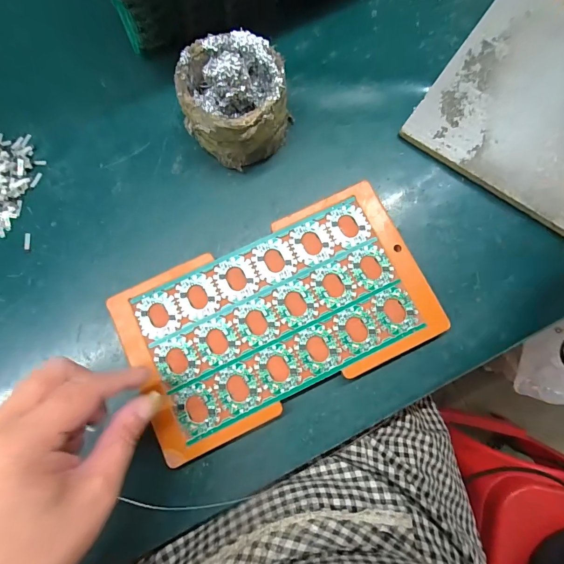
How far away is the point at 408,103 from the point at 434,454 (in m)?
0.360

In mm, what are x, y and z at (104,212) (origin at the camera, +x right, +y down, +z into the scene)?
(-157, -61, 301)

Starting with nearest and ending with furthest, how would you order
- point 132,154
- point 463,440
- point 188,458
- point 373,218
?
point 188,458
point 373,218
point 132,154
point 463,440

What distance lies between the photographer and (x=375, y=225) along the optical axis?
0.922 ft

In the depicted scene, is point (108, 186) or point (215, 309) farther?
point (108, 186)

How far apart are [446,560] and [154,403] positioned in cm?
27.4

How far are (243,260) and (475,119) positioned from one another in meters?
0.241

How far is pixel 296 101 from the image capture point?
0.316m

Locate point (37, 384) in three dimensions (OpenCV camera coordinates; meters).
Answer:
(-0.131, 0.055, 0.183)

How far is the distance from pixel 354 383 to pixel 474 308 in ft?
0.385

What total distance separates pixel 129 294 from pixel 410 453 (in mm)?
324

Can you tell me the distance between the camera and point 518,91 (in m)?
0.305

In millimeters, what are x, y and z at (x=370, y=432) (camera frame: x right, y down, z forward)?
(93, 159, 358)

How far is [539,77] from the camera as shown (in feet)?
1.006

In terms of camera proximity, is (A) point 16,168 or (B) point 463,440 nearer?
(A) point 16,168

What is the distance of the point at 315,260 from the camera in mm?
276

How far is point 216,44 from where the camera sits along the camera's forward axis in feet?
0.877

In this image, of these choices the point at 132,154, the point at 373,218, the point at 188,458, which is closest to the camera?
the point at 188,458

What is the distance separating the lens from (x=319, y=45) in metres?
0.328

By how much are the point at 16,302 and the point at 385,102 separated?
1.218 ft

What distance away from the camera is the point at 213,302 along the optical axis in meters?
0.271

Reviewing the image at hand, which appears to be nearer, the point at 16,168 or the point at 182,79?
the point at 182,79

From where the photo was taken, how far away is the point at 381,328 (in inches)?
10.43
